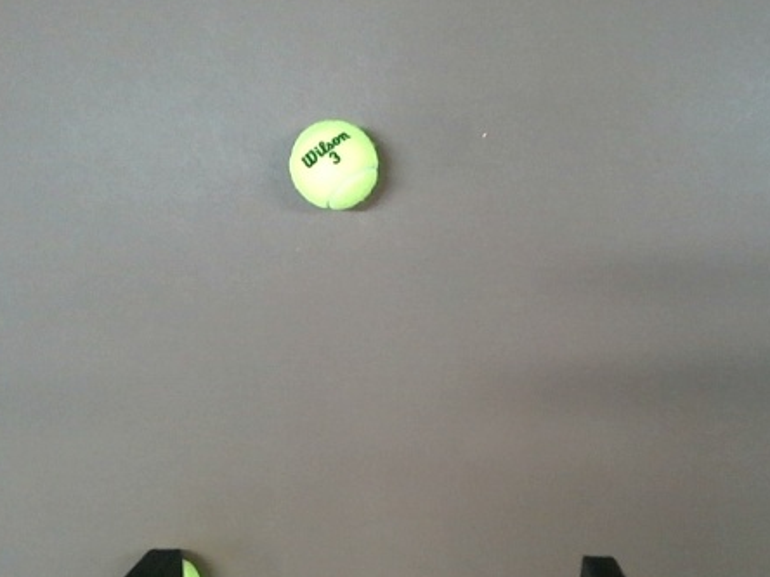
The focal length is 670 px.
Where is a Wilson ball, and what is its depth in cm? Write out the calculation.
Pixel: (333, 165)
Endpoints: (288, 165), (378, 165)
Size in pixels = 378 - 288 = 90 px
Actual size ~ 6.9 cm
Distance from the camera = focal length * actual size / size in pixels = 670 * 6.9 / 90 = 51.4 cm
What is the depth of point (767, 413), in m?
0.594
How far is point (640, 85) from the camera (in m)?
0.540
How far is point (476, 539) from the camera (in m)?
0.631
